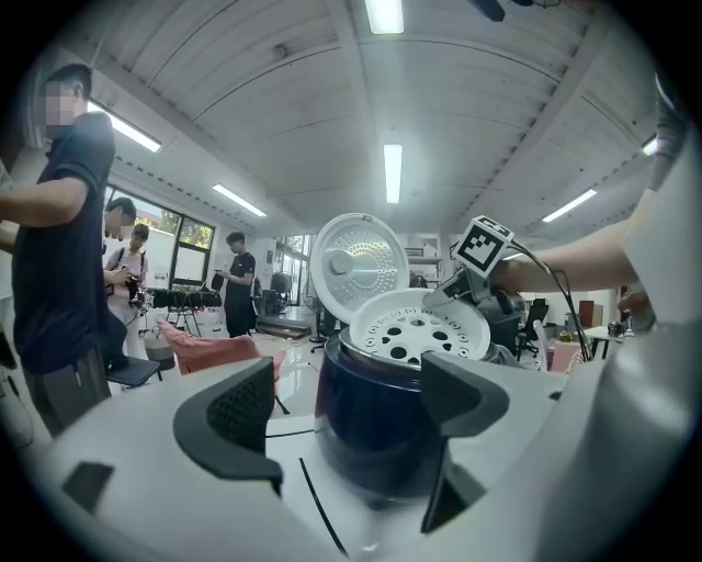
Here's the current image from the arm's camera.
[request] How far does the camera sit from point (238,234)? Reply in plain English.
[reply] Close to 1.77 meters.
[request] Which has more distance from the camera: point (303,214) or point (296,145)? Reply in plain English.
[reply] Point (303,214), I'd say.
[request] I need to know which is nearer the camera, point (290,165) or the cooker seen at (373,423). Reply in plain English.
[reply] It's the cooker seen at (373,423).
[request] What distance separates the cooker seen at (373,423) from point (238,234)? Reply in plain English.
[reply] Roughly 2.25 meters in a straight line.
[request] Camera-wise, point (333,234) or point (204,236), which is closer? Reply in plain English.
[reply] Point (333,234) sits closer.
[request] Where along the depth axis is point (381,154), counting from the camera? Reply in plain English.
[reply] About 1.79 meters.
[request] Could you tell me how far apart point (290,165) and point (333,234) really are? Reply in plain English.
[reply] Estimated: 2.40 meters.
[request] Distance from point (296,145) to point (381,154)? Reply in plain English.
[reply] It comes to 1.06 meters.
